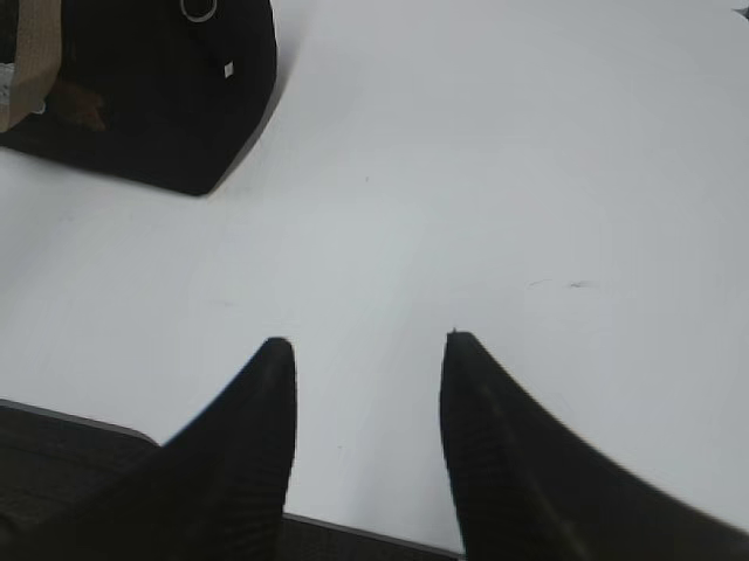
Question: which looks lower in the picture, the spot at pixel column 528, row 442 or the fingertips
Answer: In the picture, the spot at pixel column 528, row 442 appears lower than the fingertips.

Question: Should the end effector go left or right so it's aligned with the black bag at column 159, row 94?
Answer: I'd say left.

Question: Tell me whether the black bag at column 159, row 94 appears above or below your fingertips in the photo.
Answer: In the photo, the black bag at column 159, row 94 is above the fingertips.

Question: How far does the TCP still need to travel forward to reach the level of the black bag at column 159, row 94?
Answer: 30.8 cm forward.

